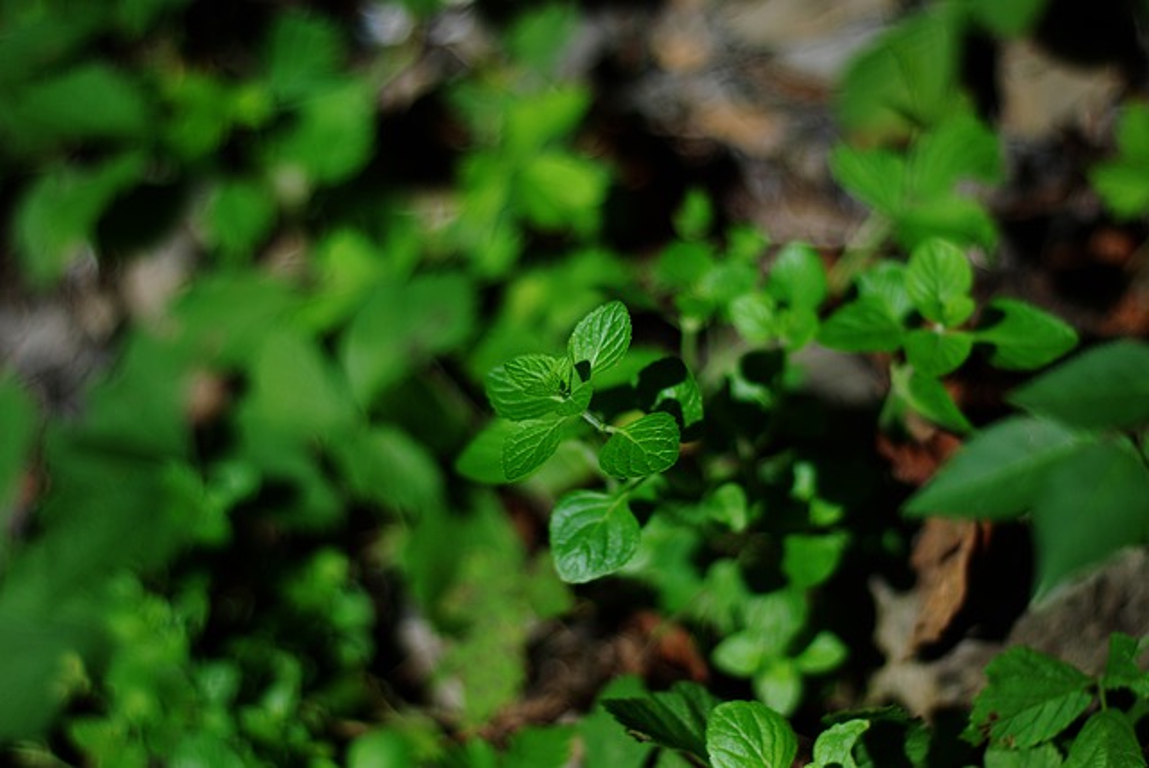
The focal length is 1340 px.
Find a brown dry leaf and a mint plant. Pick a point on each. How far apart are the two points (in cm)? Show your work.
Brown dry leaf: at (943, 575), depth: about 38.8 cm
Mint plant: at (564, 410), depth: about 32.3 cm
Difference across the image: about 12.0 cm
Depth difference = 38.8 - 32.3 = 6.5 cm
Total distance = sqrt(difference across the image^2 + depth difference^2) = sqrt(12.0^2 + 6.5^2) = 13.6 cm
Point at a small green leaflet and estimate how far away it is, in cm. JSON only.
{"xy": [997, 471], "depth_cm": 36.6}
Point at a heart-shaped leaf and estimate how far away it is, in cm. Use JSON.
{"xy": [591, 535], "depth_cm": 33.1}
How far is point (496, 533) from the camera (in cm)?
49.5
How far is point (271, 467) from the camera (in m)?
0.517
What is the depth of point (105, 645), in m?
0.484
